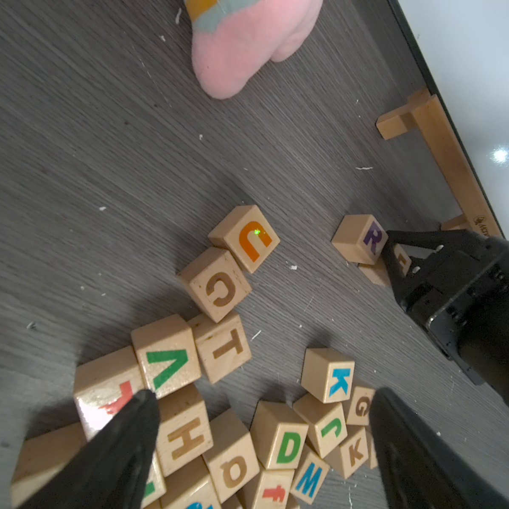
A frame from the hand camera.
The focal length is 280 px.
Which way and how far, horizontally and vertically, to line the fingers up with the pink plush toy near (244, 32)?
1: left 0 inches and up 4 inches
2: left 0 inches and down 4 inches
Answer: 1
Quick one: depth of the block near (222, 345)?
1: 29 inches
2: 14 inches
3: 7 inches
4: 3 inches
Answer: 3
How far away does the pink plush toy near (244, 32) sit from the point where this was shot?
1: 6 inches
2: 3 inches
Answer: 1
